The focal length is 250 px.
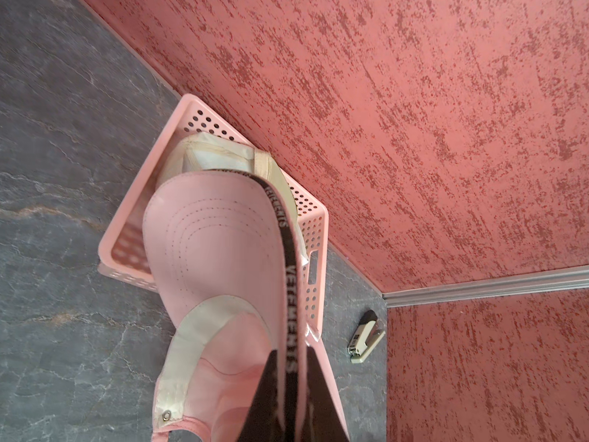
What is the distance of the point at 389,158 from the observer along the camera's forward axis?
1.547ft

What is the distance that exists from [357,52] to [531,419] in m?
0.74

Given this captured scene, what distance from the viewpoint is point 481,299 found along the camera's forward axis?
2.258ft

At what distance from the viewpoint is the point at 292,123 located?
0.46 meters

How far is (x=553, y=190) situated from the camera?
0.44 meters

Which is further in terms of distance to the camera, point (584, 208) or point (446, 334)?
point (446, 334)

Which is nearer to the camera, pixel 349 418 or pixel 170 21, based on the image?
pixel 170 21

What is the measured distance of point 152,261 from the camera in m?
0.17

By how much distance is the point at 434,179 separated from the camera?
48.2 cm

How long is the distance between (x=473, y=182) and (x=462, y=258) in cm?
24.9

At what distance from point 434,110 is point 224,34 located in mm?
343

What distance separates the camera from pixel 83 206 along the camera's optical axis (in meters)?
0.30

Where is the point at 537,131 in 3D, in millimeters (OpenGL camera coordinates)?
(366, 127, -378)

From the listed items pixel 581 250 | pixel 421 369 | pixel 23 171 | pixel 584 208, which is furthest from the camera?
pixel 421 369

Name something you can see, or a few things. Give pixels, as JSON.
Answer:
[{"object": "pink baseball cap", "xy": [216, 249]}, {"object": "pink basket", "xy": [317, 264]}]

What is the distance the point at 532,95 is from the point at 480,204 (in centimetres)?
20.7

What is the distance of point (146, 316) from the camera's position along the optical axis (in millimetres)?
316

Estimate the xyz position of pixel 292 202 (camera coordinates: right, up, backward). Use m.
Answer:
(-0.004, 0.030, -0.431)
